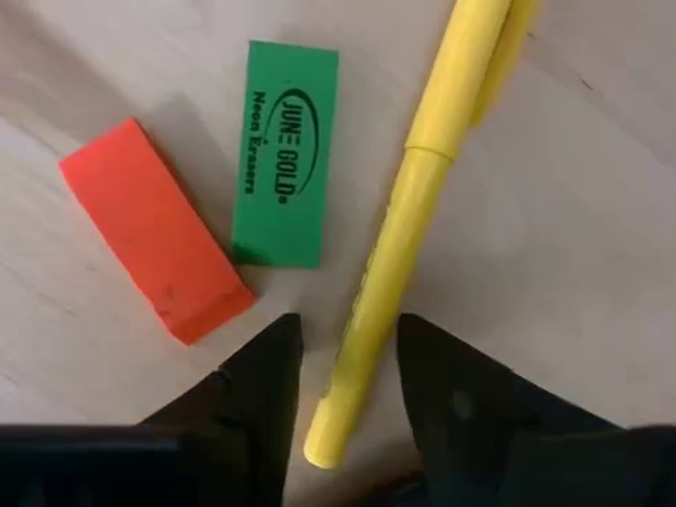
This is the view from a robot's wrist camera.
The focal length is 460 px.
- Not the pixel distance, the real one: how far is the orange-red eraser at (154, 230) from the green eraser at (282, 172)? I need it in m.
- 0.029 m
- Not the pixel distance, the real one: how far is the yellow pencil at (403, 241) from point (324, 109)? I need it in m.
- 0.032 m
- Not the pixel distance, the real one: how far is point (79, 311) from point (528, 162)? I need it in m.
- 0.104 m
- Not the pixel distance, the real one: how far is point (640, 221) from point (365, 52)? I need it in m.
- 0.074 m
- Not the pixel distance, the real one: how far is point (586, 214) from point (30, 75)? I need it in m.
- 0.125 m
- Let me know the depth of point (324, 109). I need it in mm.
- 96 mm
